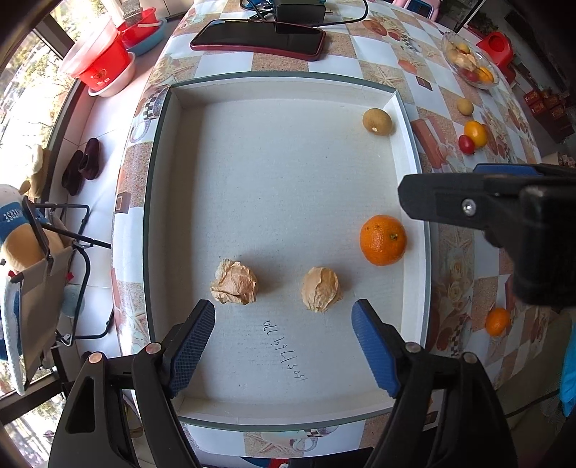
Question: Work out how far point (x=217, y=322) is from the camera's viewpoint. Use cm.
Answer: 15.6 centimetres.

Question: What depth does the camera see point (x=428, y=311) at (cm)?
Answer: 13.3 centimetres.

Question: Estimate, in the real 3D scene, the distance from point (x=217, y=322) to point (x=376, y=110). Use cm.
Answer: 21.9 centimetres.

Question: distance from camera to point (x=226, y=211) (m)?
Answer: 0.161 metres.

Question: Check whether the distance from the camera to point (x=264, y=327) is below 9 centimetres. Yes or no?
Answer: No.

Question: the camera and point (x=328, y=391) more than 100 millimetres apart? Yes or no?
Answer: Yes.

